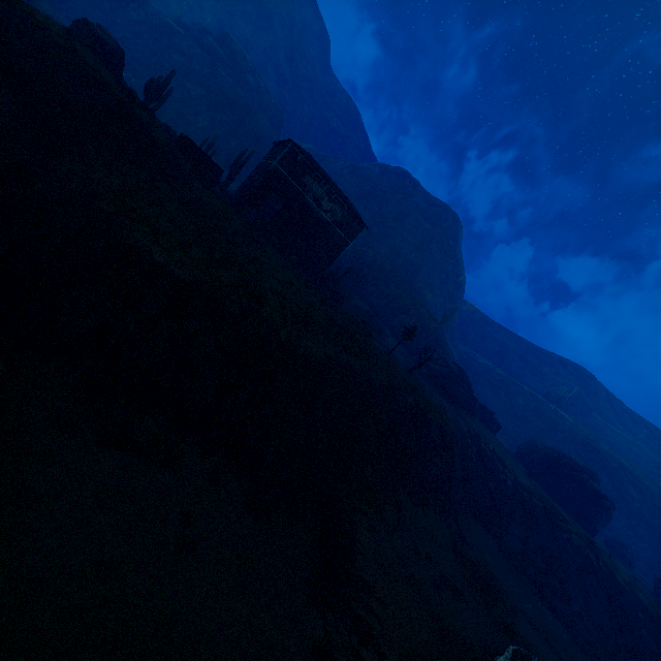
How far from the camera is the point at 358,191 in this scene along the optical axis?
65.3 meters

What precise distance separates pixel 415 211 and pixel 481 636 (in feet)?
213

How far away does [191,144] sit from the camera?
2214 centimetres

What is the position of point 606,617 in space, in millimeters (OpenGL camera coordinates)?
(20193, -20948, -24156)

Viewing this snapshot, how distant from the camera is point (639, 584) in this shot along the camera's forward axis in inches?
1259

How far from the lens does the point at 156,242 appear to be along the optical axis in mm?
14500

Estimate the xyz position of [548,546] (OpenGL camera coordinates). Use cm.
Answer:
(1760, -1743, -2662)

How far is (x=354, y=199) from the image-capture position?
63531mm

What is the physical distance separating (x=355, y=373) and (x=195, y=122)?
1847 inches

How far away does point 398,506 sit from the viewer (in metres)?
18.1

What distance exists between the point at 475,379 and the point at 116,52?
74.4 m

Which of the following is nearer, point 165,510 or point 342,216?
point 165,510

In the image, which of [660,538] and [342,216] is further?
[660,538]

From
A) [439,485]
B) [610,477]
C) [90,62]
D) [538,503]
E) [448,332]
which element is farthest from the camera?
[448,332]

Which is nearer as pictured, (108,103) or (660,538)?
(108,103)

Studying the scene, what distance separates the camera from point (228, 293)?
15.6 metres

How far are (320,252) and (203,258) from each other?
17.0 metres

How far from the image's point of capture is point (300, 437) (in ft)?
52.9

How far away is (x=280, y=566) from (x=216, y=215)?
18.7 meters

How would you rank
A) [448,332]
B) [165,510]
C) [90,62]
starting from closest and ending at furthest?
[165,510] → [90,62] → [448,332]

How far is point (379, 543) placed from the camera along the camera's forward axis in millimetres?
14750

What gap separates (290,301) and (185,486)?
11483mm

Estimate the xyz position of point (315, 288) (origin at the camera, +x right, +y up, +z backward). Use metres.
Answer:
(-1.21, 3.39, -26.80)
